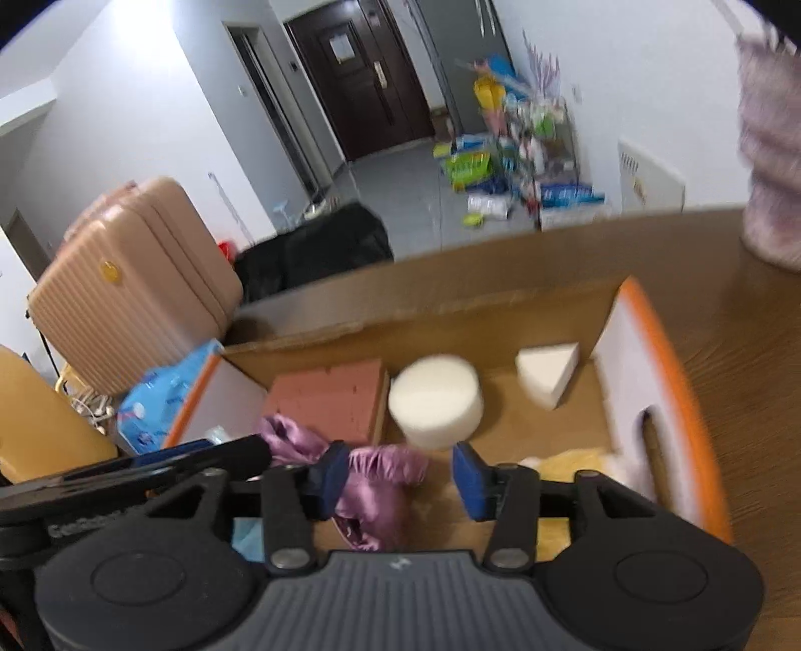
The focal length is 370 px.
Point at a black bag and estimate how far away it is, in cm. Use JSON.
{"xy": [311, 251], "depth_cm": 102.3}
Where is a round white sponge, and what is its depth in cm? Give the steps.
Pixel: (436, 401)
Endpoints: (395, 422), (479, 381)
Apparent size = √((479 − 395)² + (422 − 381)²) = 93 px
Physical size ≈ 6.0 cm
Depth = focal length × physical size ÷ apparent size = 370 × 6.0 ÷ 93 = 23.9 cm
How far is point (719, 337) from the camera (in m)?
0.215
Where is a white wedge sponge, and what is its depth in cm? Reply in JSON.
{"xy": [548, 371], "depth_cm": 23.5}
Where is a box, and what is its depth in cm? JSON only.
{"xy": [671, 381], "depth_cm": 14.6}
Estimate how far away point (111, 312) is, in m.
0.338
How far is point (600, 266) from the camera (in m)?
0.316
